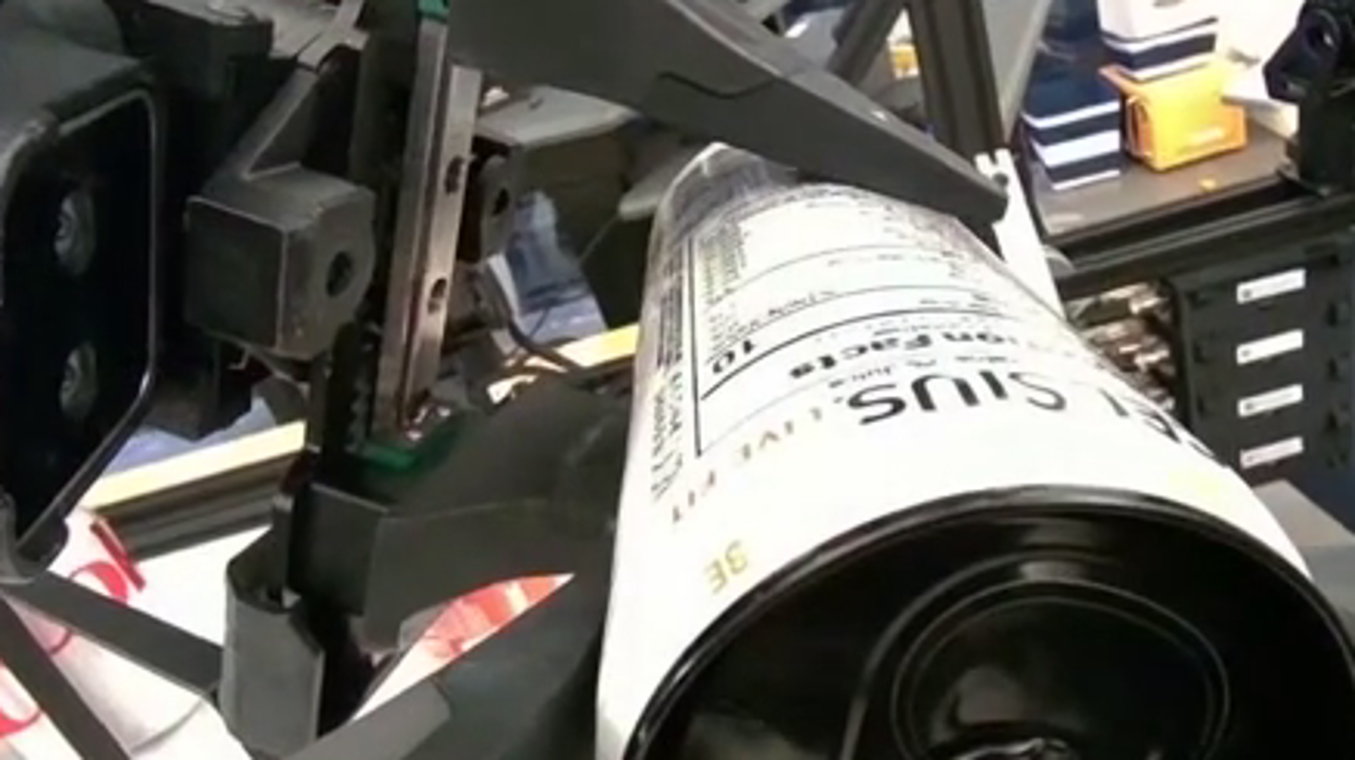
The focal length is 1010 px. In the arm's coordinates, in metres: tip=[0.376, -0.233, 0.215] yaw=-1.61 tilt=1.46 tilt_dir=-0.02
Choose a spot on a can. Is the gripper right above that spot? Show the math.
Can: pixel (953, 566)
Spot straight below the gripper: (899, 594)
Gap right in the picture ≈ 0.006 m
Gap up in the picture ≈ -0.036 m (measured in the arm's xy plane; from this camera angle, the point appears above the landing spot)
Picture right, in the arm's axes = (cos(yaw), sin(yaw)) = (cos(-1.61), sin(-1.61)) = (-0.039, -0.999)
Picture up, in the arm's axes = (-sin(yaw), cos(yaw)) = (0.999, -0.039)
Move = gap right × picture right + gap up × picture up = 0.006 × (-0.039, -0.999) + (-0.036) × (0.999, -0.039) = (-0.036, -0.005) m
Goal = tip + move = (0.376, -0.233) + (-0.036, -0.005) = (0.340, -0.238) m
Distance to move = √((-0.036)² + (-0.005)²) = 0.036 m
Lined up (within 0.02 m)? 0.036 ≥ 0.02, so no
